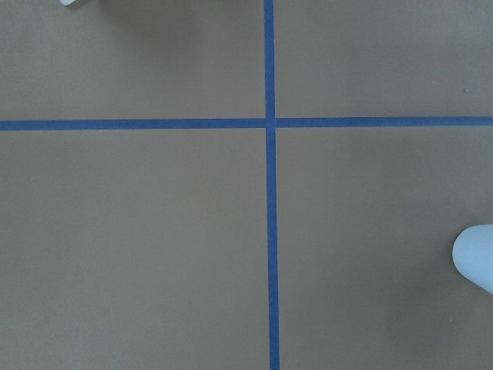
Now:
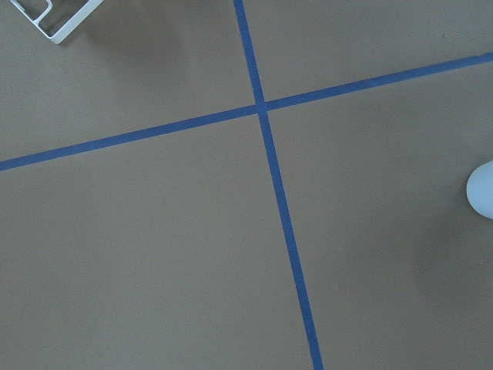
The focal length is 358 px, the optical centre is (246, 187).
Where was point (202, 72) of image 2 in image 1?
[217, 72]
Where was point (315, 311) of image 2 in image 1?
[283, 339]
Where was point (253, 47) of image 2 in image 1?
[274, 58]
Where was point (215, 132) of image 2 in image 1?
[217, 139]
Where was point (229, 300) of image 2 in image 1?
[198, 313]
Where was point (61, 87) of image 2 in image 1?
[60, 54]
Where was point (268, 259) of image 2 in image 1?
[246, 279]
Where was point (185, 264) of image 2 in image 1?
[159, 268]
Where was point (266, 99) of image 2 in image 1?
[276, 116]
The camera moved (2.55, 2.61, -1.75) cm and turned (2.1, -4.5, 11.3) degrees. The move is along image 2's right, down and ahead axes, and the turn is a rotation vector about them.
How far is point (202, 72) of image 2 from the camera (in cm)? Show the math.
Same point in image 1: (217, 72)
Lens distortion: small
Without the rotation = (217, 72) rotated by (-2.1, 4.5, -11.3) degrees = (225, 92)
Parallax in x = 225 - 202 = 23 px
Pixels from centre = 225 - 246 = -21 px
Depth = (focal length * move right - pixels from centre * move ahead) / parallax = (358 * 2.55 - (-21) * (-1.75)) / 23 = (912.9 - 36.75) / 23 = 876.15 / 23 = 38.1 cm
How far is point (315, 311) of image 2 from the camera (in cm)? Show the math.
Same point in image 1: (283, 339)
Lens distortion: small
Without the rotation = (283, 339) rotated by (-2.1, 4.5, -11.3) degrees = (344, 344)
Parallax in y = 344 - 311 = 33 px
Pixels from centre = 344 - 187 = 157 px
Depth = (focal length * move down - pixels from centre * move ahead) / parallax = (358 * 2.61 - 157 * (-1.75)) / 33 = (934.38 - (-274.75)) / 33 = 1209.13 / 33 = 36.6 cm
